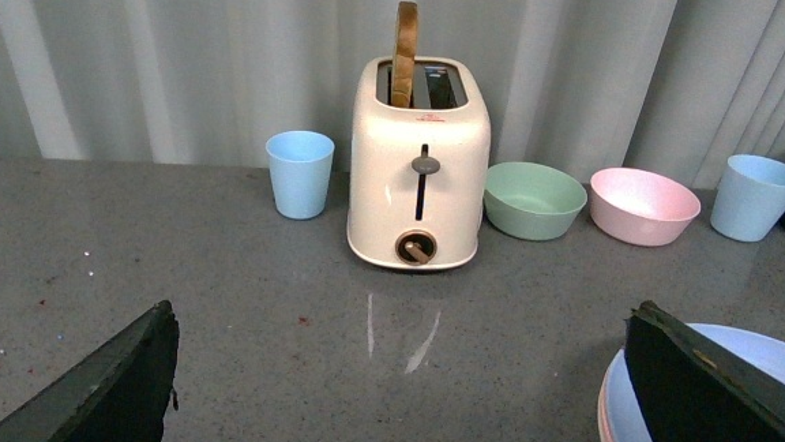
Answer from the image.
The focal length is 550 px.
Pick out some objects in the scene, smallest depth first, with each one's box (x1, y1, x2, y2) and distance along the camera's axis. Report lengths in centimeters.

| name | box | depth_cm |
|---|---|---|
| cream toaster | [346, 55, 491, 270] | 46.7 |
| brown bread slice | [391, 1, 418, 108] | 52.8 |
| light blue cup | [266, 131, 335, 220] | 62.9 |
| pink bowl | [590, 168, 701, 247] | 67.8 |
| green bowl | [484, 162, 587, 240] | 68.8 |

